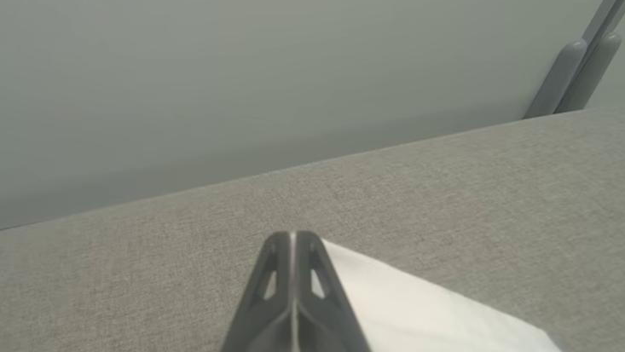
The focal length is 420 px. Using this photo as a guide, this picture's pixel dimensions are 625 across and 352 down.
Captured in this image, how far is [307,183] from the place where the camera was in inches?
8.45

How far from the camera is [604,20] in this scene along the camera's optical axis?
556mm

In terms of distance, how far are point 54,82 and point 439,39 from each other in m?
0.405

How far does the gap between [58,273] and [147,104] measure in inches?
11.52

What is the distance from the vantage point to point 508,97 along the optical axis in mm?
604

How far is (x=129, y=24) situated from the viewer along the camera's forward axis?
36.7cm

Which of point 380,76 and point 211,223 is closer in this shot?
point 211,223

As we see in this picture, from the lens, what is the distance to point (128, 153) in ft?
1.517

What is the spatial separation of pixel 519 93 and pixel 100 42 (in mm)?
535

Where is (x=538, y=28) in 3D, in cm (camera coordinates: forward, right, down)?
(53.3, 27.8, -18.1)

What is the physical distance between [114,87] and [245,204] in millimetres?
277

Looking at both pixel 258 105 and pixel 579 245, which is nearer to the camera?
pixel 579 245

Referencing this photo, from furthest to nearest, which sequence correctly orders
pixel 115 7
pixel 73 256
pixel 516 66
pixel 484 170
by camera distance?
1. pixel 516 66
2. pixel 115 7
3. pixel 484 170
4. pixel 73 256

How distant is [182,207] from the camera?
0.199 m

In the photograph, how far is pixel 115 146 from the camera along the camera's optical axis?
449 mm

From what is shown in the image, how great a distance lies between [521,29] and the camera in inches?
20.69

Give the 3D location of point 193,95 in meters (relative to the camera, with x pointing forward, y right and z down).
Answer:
(0.439, -0.124, -0.083)

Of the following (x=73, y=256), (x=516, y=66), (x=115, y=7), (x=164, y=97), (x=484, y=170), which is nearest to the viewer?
(x=73, y=256)

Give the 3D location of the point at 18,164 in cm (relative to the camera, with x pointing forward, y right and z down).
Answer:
(42.6, -31.0, -1.2)

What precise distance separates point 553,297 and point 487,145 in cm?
10.5

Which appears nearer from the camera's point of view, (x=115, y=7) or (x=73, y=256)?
(x=73, y=256)

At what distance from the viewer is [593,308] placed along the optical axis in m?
0.165

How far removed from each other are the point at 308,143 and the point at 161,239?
1.201 feet
